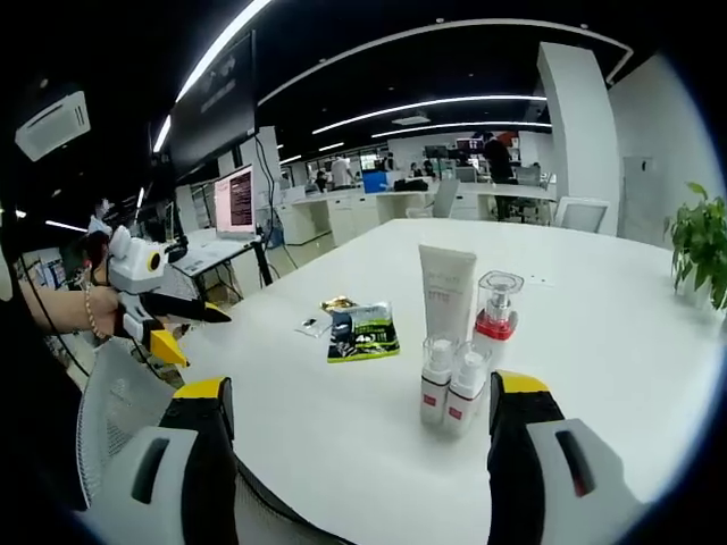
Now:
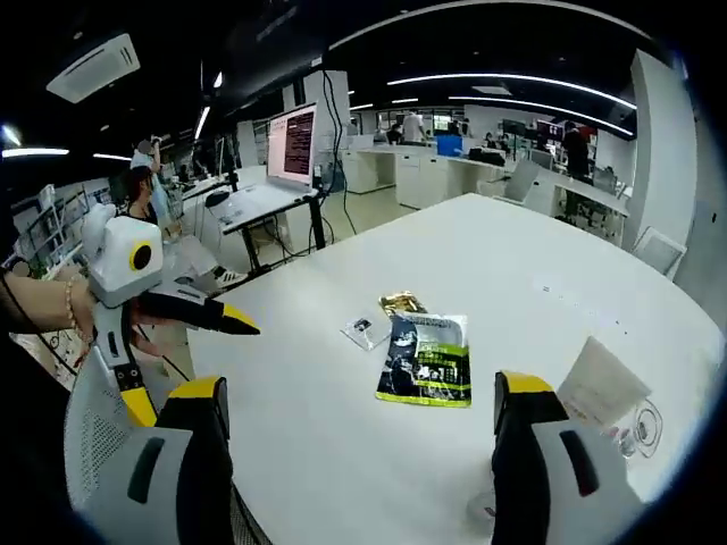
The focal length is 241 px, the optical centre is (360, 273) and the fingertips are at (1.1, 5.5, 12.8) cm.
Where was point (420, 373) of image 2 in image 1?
[357, 340]
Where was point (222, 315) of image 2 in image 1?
[204, 307]
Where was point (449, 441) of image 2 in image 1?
[388, 377]
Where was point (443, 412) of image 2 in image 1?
[379, 360]
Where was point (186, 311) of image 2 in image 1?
[179, 307]
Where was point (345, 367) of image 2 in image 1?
[302, 350]
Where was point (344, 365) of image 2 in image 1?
[300, 348]
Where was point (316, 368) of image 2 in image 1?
[280, 355]
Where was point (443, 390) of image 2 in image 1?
[377, 347]
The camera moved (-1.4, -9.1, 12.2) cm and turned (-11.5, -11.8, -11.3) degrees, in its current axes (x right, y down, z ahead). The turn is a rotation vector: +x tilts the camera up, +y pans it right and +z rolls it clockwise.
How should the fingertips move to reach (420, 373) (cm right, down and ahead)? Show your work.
Same point in image 1: (357, 340)
Lens distortion: too large to triangulate
Depth: about 28.4 cm
Right of the camera: about 7.7 cm
Down from the camera: about 13.0 cm
Offset = (right, down, depth) - fingertips = (7.7, 13.0, 28.4) - (1.1, 5.5, 12.8) = (6.6, 7.5, 15.6) cm
Between the fingers? no
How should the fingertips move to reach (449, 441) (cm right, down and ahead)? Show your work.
Same point in image 1: (388, 377)
Lens distortion: too large to triangulate
Depth: about 20.4 cm
Right of the camera: about 9.8 cm
Down from the camera: about 18.5 cm
Offset = (right, down, depth) - fingertips = (9.8, 18.5, 20.4) - (1.1, 5.5, 12.8) = (8.7, 13.0, 7.6) cm
Between the fingers? no
